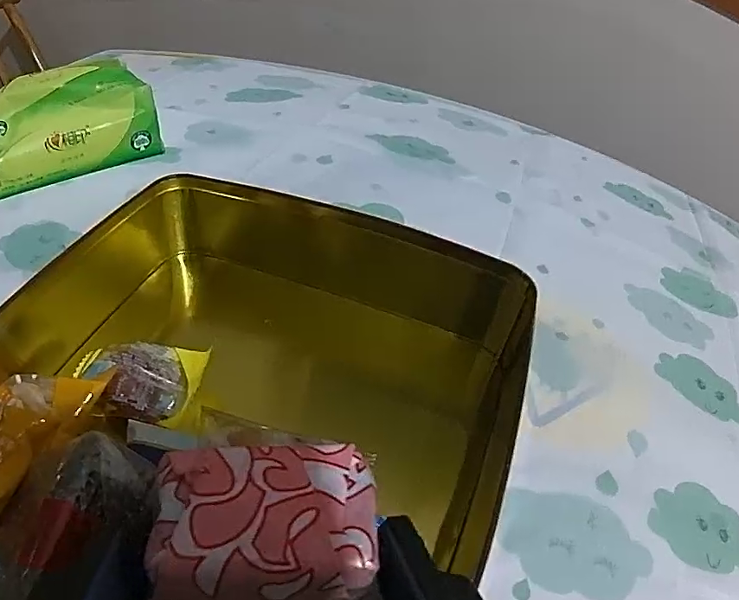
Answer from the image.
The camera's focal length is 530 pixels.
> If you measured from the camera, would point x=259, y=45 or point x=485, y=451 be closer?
Point x=485, y=451.
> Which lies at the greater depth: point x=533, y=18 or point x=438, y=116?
Point x=533, y=18.
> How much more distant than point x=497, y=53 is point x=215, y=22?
6.2 inches.
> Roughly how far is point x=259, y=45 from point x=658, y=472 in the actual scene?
49.3 inches.
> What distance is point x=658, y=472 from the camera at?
8.1 inches.
